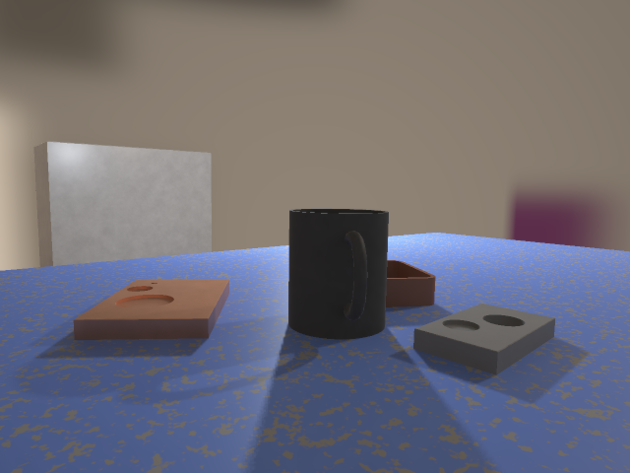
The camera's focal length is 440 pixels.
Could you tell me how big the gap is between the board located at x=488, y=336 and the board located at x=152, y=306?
16.3 cm
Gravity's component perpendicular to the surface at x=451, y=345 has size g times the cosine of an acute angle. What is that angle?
89 deg
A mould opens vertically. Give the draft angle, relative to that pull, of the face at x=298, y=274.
0 deg
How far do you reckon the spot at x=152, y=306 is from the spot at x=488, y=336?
28.4 cm
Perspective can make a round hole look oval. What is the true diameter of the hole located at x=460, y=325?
2.8 cm
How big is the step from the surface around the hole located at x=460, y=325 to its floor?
0.4 cm
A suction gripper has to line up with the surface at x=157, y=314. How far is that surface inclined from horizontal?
1 deg
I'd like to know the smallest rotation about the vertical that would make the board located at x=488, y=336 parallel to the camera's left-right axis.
44 deg
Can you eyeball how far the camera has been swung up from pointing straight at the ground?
84 deg
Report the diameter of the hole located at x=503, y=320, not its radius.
3.2 cm
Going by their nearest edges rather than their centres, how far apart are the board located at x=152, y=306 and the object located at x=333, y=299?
6.5 cm
